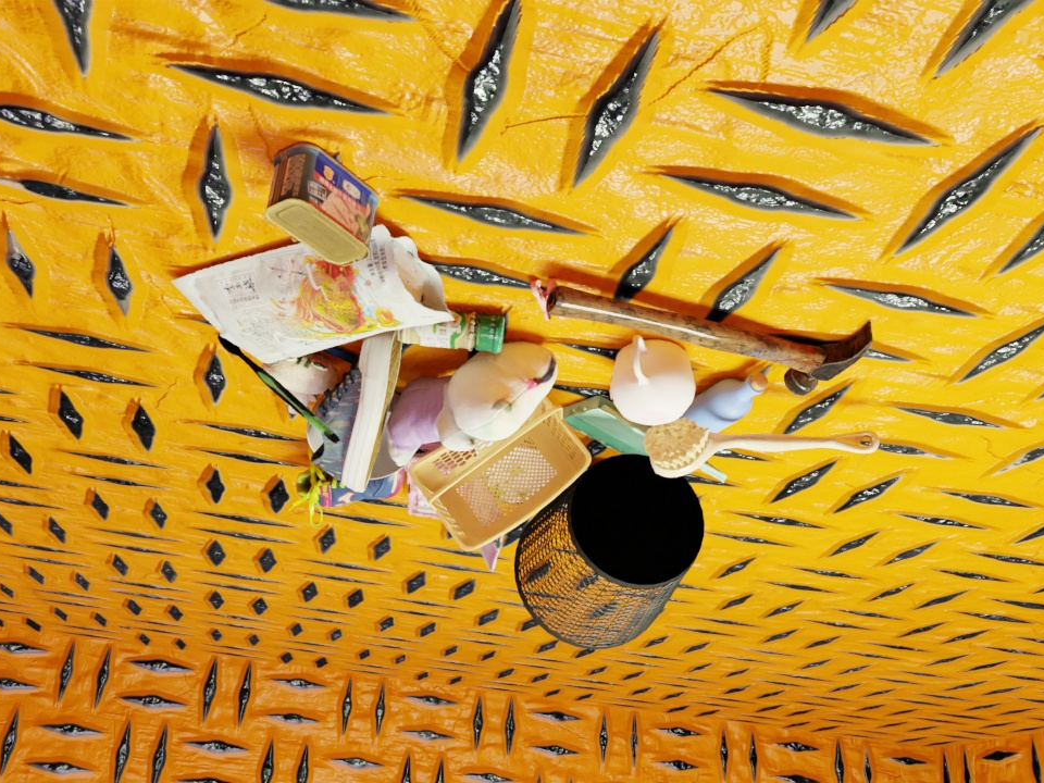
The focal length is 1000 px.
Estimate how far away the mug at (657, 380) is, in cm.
105.9
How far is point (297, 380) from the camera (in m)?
1.128
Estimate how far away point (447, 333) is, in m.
1.017
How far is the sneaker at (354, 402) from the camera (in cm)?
111.3
